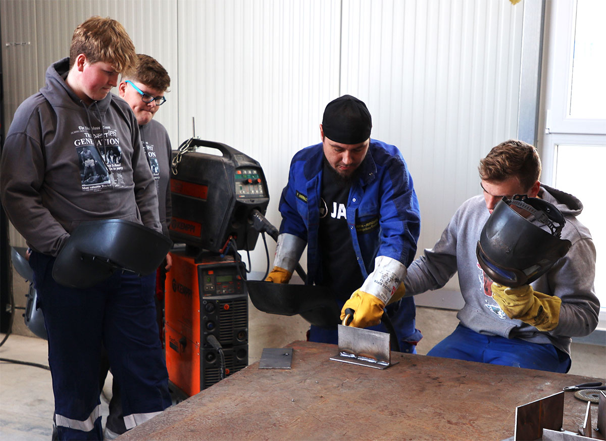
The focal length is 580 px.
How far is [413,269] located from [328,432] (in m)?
1.01

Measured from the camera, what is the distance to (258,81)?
9.72 feet

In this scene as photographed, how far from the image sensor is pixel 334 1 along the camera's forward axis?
9.00 ft

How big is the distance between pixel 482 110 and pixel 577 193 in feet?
1.85

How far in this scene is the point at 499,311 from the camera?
6.31 ft

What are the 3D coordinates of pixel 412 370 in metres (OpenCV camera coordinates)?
(0.29, 0.40, 1.54)

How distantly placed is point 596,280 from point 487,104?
93 centimetres

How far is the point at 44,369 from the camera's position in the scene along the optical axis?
326cm

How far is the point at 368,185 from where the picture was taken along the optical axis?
6.62ft

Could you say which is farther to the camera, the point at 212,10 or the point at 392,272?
the point at 212,10

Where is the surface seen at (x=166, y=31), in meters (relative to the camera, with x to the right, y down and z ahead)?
(-0.74, -1.03, 3.13)

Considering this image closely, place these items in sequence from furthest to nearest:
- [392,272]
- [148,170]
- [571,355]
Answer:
[571,355] > [148,170] > [392,272]

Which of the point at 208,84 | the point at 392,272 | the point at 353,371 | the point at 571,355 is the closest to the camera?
the point at 353,371

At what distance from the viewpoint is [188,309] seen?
2.61 metres

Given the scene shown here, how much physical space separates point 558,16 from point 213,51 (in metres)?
1.66

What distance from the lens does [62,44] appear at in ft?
11.1

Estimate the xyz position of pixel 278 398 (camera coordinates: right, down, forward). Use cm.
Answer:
(-6, 42, 135)

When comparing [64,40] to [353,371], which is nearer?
[353,371]

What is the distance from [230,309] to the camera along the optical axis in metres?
2.53

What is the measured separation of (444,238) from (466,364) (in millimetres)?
625

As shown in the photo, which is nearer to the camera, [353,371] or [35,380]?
[353,371]

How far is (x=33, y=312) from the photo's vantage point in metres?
2.61

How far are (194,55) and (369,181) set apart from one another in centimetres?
154
